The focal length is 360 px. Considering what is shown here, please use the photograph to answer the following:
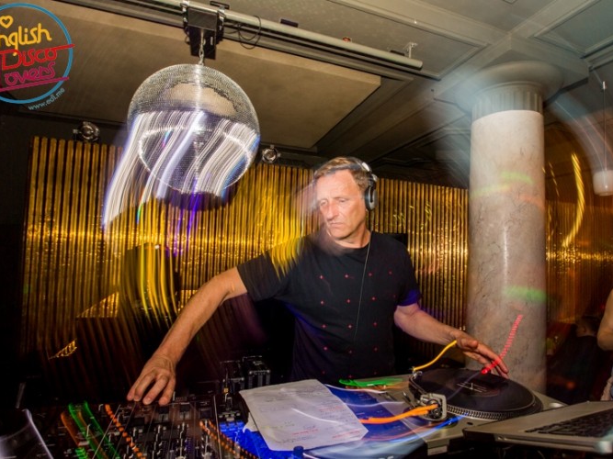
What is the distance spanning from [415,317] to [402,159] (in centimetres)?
516

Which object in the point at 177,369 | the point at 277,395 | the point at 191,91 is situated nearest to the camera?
the point at 277,395

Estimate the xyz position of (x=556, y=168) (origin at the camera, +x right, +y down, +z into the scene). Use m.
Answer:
(4.72, -1.15, 6.54)

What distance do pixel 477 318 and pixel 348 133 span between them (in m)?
3.18

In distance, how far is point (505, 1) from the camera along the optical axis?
2514 millimetres

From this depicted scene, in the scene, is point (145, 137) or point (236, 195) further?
point (236, 195)

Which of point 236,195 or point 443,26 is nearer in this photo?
point 443,26

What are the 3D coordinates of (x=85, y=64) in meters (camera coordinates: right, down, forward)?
(-2.05, -1.54, 3.53)

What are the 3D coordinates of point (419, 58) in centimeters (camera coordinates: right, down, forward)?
(104, -157, 326)

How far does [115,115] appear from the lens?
490 cm

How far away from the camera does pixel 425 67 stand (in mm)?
3420

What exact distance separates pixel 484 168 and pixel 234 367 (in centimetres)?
301

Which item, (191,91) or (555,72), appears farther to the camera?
(555,72)

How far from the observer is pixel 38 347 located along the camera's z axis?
3.49 meters

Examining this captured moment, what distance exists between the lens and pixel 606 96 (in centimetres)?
381

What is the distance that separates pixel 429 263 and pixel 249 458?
4.34m

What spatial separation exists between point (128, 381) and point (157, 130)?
2.86 m

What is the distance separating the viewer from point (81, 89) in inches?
160

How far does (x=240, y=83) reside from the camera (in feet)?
12.5

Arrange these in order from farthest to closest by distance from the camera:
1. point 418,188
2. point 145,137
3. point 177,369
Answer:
1. point 418,188
2. point 177,369
3. point 145,137

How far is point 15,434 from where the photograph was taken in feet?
2.65

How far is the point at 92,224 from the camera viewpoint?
3.71 meters

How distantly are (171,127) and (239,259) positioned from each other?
210 cm
